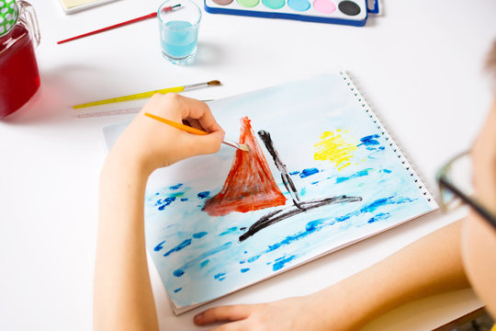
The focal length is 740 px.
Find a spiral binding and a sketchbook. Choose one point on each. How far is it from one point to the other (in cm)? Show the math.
Spiral binding: at (389, 140), depth ≈ 86.8 cm
Sketchbook: at (277, 188), depth ≈ 81.6 cm
Gap across the image ≈ 14.4 cm
Depth gap = 86.8 − 81.6 = 5.2 cm
Total distance = √(gap across the image² + depth gap²) = √(14.4² + 5.2²) = 15.3 cm
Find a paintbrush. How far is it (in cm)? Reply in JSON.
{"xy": [150, 93], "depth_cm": 87.9}
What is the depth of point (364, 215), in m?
0.80
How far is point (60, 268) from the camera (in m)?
0.75
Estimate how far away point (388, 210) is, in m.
0.81
